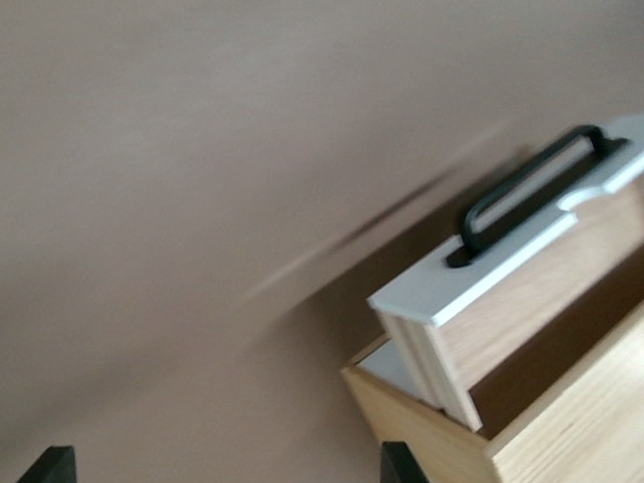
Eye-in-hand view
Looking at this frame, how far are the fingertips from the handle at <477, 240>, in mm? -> 280 millimeters.
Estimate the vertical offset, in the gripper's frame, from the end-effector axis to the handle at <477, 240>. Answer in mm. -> Up 57 millimeters.
